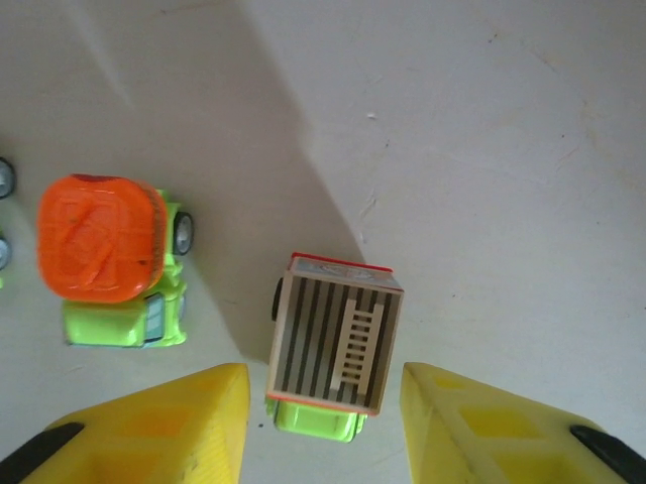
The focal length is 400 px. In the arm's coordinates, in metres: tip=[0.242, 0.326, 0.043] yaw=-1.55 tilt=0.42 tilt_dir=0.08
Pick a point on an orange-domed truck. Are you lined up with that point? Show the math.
Orange-domed truck: at (113, 232)
Where the gripper would land: (326, 383)
Gap right in the picture ≈ -0.047 m
Gap up in the picture ≈ 0.035 m
Picture right, in the arm's axes = (cos(yaw), sin(yaw)) = (cos(-1.55), sin(-1.55)) = (0.021, -1.000)
Picture up, in the arm's axes = (-sin(yaw), cos(yaw)) = (1.000, 0.021)
Move = gap right · picture right + gap up · picture up = -0.047 · (0.021, -1.000) + 0.035 · (1.000, 0.021) = (0.034, 0.048) m
Target = tip + move = (0.242, 0.326) + (0.034, 0.048) = (0.276, 0.374) m
Distance to move = √(0.034² + 0.048²) = 0.059 m
Lined up (within 0.02 m)? 0.059 ≥ 0.02, so no
